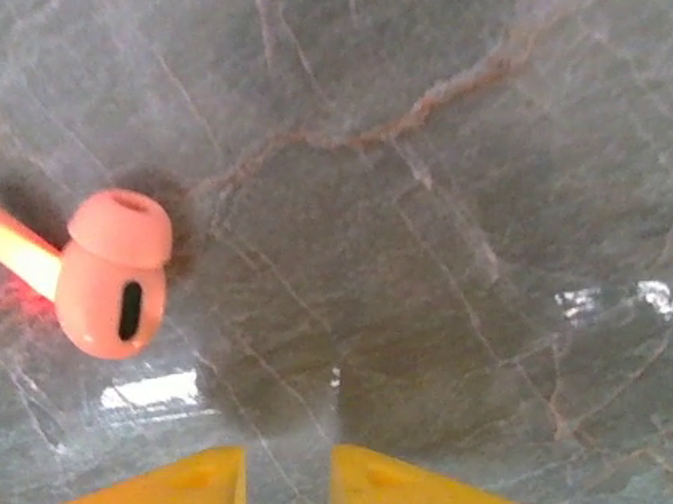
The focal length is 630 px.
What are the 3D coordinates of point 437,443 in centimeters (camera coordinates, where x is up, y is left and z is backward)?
(-3.0, -1.5, -9.9)

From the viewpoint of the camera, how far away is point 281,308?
0.092 metres

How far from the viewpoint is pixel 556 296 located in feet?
0.289

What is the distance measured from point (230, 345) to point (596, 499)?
0.061 m

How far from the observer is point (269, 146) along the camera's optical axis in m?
0.083

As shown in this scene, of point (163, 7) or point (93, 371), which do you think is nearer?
point (163, 7)

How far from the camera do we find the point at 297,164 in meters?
0.084

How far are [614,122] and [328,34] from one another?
37 millimetres

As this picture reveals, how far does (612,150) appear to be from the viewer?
0.080m

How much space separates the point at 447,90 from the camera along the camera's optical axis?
3.10 inches

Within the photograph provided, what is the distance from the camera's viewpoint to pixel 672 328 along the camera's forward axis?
89 millimetres

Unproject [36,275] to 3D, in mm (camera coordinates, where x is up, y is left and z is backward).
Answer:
(-3, 43, -87)

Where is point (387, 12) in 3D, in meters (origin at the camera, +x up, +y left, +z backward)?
(0.029, -0.006, -0.076)

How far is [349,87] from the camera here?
79 mm

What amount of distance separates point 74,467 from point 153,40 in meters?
0.075

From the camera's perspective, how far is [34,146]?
0.281 feet

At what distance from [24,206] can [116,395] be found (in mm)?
34

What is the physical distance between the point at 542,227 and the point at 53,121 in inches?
2.67

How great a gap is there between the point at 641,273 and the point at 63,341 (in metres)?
0.086
